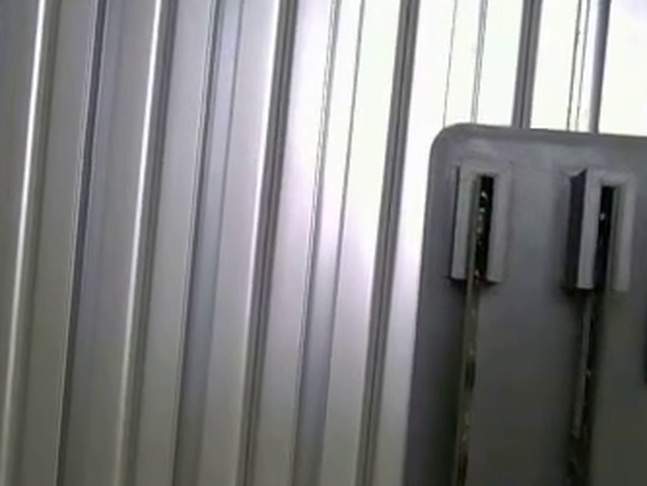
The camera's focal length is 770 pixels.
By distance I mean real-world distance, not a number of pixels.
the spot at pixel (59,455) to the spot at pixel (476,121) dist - 18 centimetres
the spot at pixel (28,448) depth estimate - 26 centimetres
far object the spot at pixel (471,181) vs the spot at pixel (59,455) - the spot at pixel (59,455)
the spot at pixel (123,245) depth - 26 centimetres
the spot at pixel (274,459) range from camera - 25 centimetres
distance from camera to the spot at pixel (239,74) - 26 centimetres
